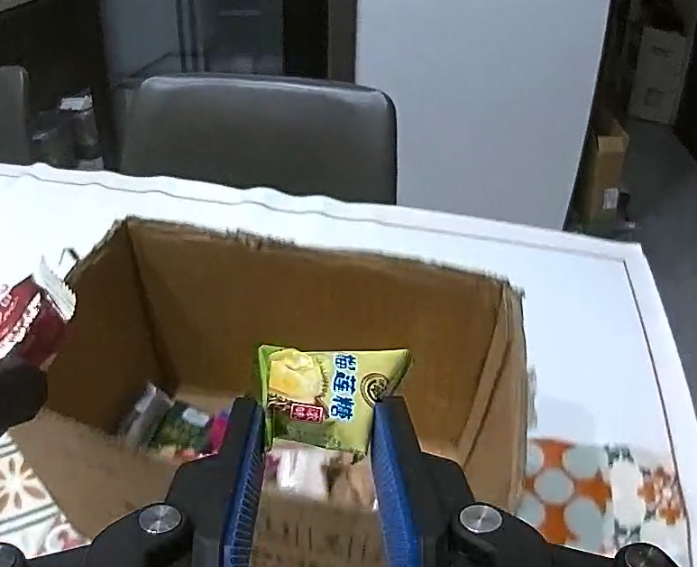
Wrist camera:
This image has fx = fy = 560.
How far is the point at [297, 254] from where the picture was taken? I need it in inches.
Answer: That's 11.9 in.
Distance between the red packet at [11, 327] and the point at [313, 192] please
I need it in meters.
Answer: My estimate is 0.554 m.
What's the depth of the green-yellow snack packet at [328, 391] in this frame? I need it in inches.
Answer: Close to 4.7 in.
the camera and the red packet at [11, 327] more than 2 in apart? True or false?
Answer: true
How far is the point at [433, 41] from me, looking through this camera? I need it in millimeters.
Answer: 1216 mm, roughly.
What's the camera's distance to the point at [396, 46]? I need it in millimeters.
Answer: About 1240 mm.
